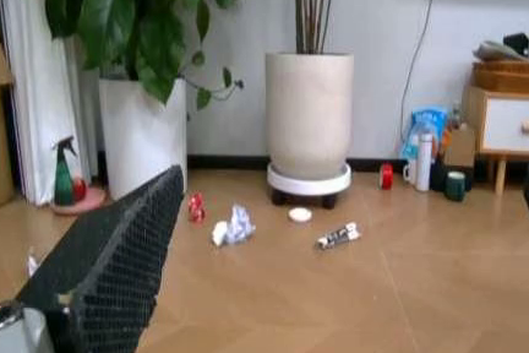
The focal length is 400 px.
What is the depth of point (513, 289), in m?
1.237
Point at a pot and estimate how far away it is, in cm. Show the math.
Location: (307, 87)
Edge pixels: (267, 117), (350, 117)
Span in pixels = 350 - 267 = 83 px
Actual span ~ 36.2 cm
Depth = focal length * actual span / span in pixels = 400 * 36.2 / 83 = 174.5 cm
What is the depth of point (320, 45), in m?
1.937
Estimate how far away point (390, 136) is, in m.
2.204
